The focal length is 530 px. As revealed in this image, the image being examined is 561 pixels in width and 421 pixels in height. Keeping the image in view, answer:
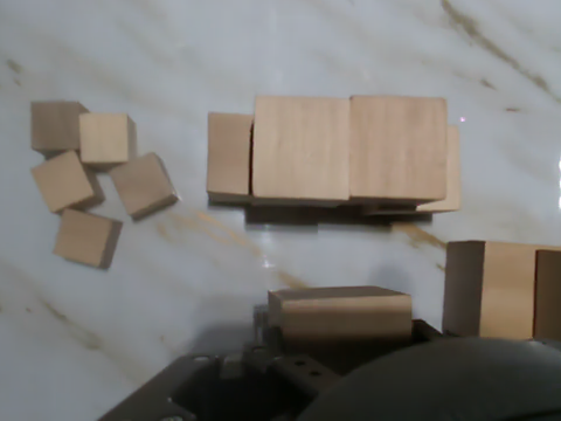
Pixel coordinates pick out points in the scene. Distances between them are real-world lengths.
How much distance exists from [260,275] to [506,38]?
0.771ft

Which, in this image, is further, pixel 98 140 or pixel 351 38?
pixel 351 38

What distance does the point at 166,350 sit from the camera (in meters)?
0.347

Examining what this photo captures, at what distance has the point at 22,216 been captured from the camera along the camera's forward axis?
1.125 feet

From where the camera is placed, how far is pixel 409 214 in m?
0.365

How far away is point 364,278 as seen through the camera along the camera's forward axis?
0.361 metres

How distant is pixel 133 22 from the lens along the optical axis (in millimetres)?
353

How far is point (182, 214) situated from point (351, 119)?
0.142 meters

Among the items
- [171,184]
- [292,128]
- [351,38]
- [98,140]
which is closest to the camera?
[292,128]

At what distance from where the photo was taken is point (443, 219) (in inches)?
14.45

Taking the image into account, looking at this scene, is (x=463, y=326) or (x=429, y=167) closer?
(x=429, y=167)

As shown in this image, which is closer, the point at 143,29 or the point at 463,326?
the point at 463,326

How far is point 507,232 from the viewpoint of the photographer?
0.370 meters

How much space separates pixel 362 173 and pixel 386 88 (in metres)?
0.125

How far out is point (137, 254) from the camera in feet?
1.142

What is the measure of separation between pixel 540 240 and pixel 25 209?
348 mm

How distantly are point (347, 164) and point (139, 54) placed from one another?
177 millimetres

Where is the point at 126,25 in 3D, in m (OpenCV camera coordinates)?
(-0.104, -0.125, 0.353)

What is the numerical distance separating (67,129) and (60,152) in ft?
0.052

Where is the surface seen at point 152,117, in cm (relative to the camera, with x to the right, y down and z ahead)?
(-8.6, -6.3, 35.2)

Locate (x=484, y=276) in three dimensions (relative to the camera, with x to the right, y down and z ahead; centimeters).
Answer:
(11.6, 3.8, 31.0)

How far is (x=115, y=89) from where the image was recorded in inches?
13.82

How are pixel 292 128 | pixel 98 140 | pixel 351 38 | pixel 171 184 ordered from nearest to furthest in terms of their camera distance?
pixel 292 128 < pixel 98 140 < pixel 171 184 < pixel 351 38
